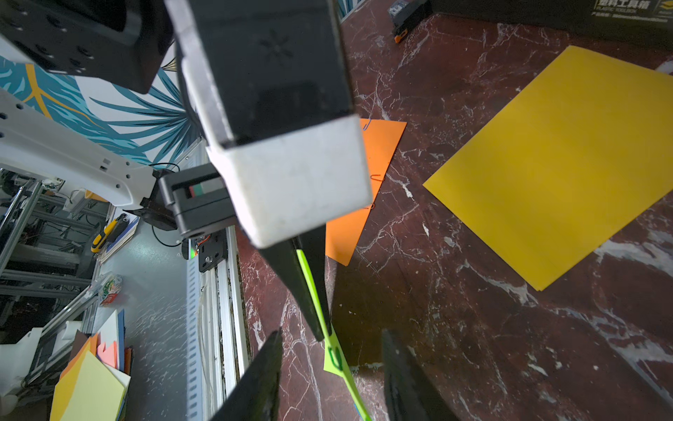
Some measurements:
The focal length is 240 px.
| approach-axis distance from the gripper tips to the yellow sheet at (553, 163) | 16.9 cm. |
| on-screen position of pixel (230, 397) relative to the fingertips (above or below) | Below. |
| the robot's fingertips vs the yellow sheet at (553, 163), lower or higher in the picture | Lower. |
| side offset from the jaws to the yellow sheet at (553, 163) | 22.2 cm to the right. |
